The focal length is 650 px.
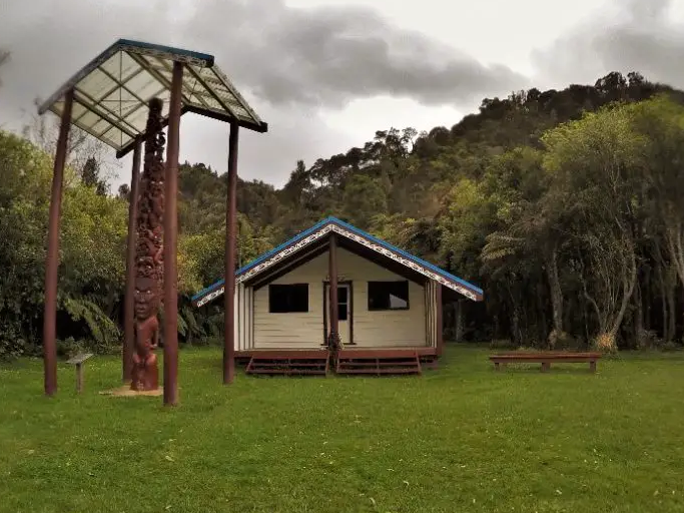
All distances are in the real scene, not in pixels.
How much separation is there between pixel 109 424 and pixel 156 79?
5145 mm

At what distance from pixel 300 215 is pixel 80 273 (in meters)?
30.2

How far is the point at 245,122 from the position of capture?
11356 mm

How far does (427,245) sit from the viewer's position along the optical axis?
91.6ft

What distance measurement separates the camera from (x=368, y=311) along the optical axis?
17765mm

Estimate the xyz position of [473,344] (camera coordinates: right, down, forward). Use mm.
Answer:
(5264, 3527, 26508)

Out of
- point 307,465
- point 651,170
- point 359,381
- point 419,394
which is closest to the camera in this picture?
point 307,465

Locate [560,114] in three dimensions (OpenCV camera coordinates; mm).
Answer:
(9837, -6414, 29783)

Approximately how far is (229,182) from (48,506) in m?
7.07

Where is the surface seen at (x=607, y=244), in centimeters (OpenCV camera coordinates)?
(810, -36, 2030)

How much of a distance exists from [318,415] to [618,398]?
4.42 m

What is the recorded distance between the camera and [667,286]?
21700 millimetres

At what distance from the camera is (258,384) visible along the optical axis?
11827 millimetres

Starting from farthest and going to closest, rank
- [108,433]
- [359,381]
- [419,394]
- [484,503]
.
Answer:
[359,381], [419,394], [108,433], [484,503]

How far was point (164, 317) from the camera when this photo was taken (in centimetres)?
873

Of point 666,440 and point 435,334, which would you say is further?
point 435,334

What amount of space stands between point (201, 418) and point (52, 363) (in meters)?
3.01

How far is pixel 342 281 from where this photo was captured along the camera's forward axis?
1768cm

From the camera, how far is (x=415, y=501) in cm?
503

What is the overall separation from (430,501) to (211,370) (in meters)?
10.0

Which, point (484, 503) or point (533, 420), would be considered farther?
point (533, 420)

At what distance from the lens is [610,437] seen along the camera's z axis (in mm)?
6933

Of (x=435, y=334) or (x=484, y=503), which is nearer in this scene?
(x=484, y=503)
